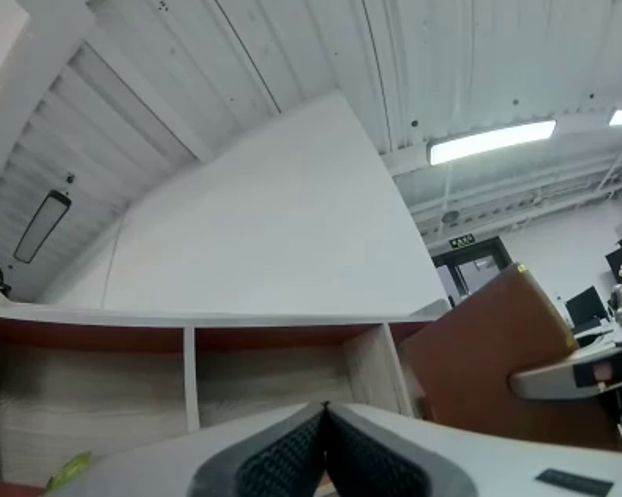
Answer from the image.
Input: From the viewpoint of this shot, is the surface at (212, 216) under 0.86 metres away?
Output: no
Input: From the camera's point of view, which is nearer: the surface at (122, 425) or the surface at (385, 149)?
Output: the surface at (122, 425)
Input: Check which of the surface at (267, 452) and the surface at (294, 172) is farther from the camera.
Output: the surface at (294, 172)
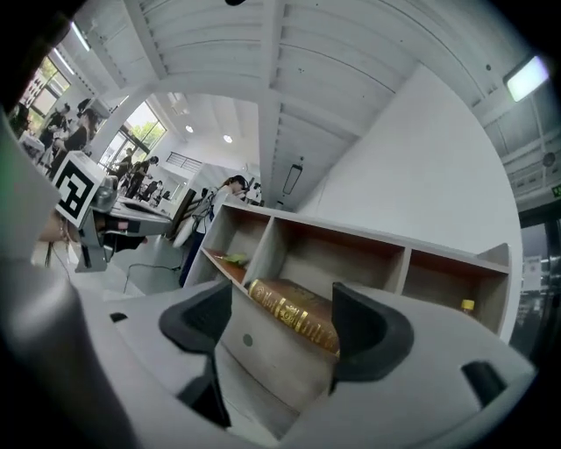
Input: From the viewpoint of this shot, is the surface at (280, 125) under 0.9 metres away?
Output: no
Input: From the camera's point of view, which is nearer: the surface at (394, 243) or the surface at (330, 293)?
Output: the surface at (394, 243)
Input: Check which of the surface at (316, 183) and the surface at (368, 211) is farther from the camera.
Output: the surface at (316, 183)
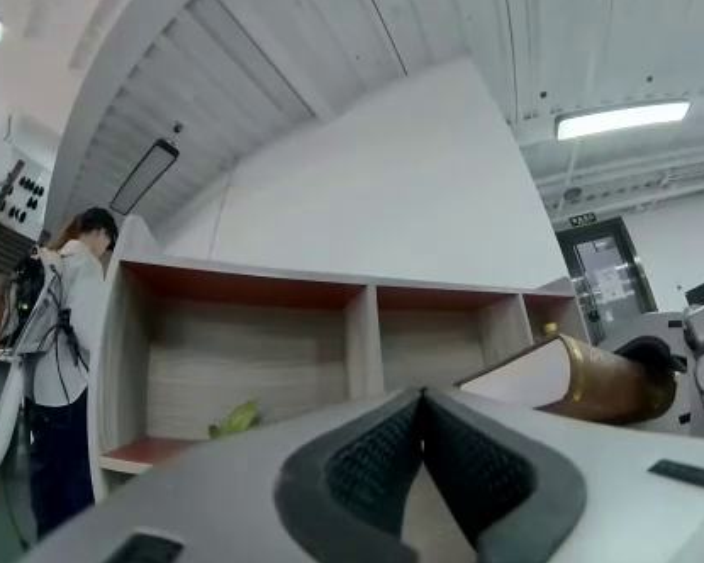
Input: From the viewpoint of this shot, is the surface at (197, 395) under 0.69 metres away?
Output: yes
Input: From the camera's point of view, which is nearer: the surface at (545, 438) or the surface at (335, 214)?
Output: the surface at (545, 438)
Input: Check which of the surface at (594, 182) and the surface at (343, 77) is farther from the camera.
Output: the surface at (594, 182)
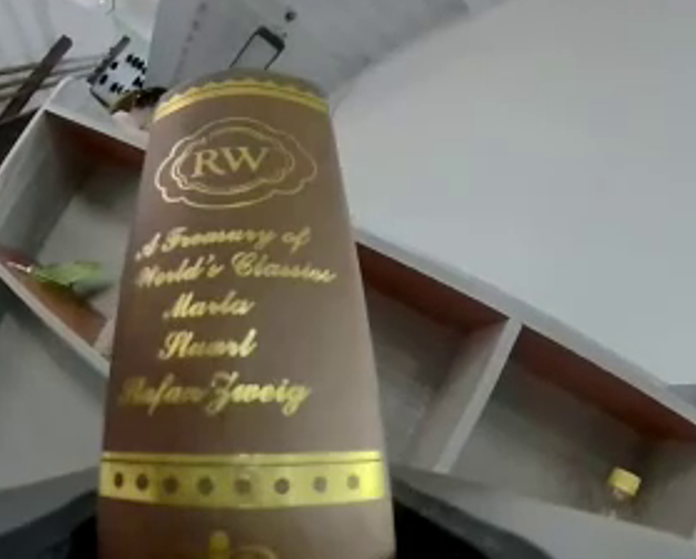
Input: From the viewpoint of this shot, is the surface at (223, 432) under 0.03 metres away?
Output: no
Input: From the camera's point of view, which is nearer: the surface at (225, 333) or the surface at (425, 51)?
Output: the surface at (225, 333)
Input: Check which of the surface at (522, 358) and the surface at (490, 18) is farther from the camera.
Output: the surface at (490, 18)
